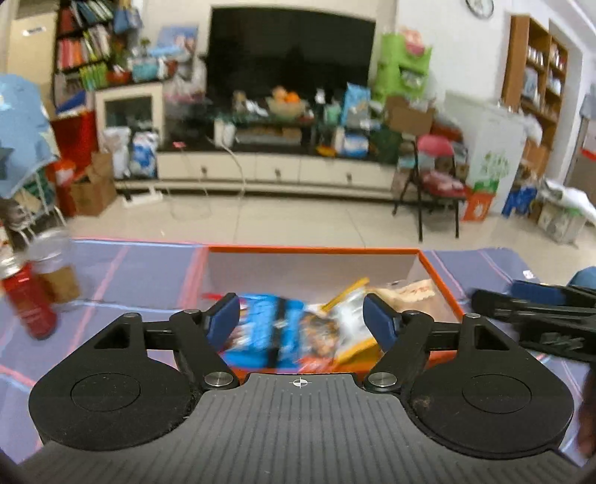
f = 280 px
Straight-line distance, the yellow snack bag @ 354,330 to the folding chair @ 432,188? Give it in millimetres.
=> 1248 millimetres
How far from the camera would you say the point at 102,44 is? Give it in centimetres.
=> 114.4 centimetres
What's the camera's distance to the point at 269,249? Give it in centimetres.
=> 33.0 centimetres
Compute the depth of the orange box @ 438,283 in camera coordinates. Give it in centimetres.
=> 31.1 centimetres
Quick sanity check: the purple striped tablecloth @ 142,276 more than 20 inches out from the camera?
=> no
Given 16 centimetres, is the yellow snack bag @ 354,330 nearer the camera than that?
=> no
